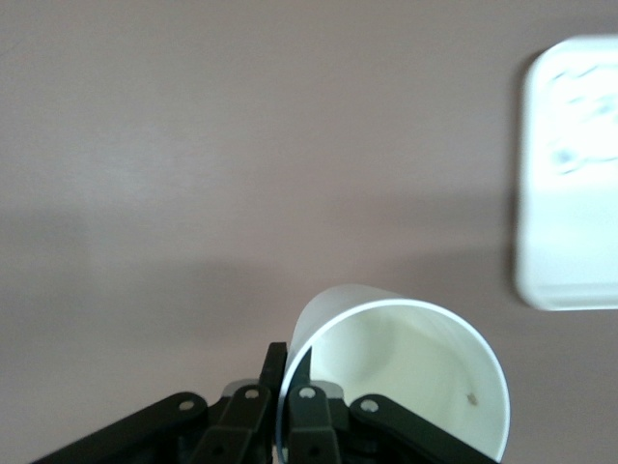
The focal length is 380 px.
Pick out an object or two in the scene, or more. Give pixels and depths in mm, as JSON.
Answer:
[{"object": "white cup", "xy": [406, 367], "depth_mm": 194}]

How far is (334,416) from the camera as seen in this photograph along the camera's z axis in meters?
0.115

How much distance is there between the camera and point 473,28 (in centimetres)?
30.2

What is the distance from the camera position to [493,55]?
0.999 ft

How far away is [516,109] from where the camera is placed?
12.20 inches

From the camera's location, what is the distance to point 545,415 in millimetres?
345

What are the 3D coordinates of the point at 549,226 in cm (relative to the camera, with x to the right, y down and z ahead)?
(20.4, -0.8, 31.9)

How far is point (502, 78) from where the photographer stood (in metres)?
0.307

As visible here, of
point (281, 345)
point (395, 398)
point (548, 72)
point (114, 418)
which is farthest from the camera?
point (114, 418)

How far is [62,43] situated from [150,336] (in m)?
0.256

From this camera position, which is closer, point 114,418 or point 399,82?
point 399,82

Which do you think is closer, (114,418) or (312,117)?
(312,117)

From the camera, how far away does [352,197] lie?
31.9 cm

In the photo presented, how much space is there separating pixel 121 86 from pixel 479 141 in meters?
0.302

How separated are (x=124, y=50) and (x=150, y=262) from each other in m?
0.177

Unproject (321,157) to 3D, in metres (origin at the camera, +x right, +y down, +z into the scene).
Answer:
(0.008, -0.066, 0.315)

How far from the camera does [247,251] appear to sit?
32.5 cm

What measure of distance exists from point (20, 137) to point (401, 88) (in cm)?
32.2
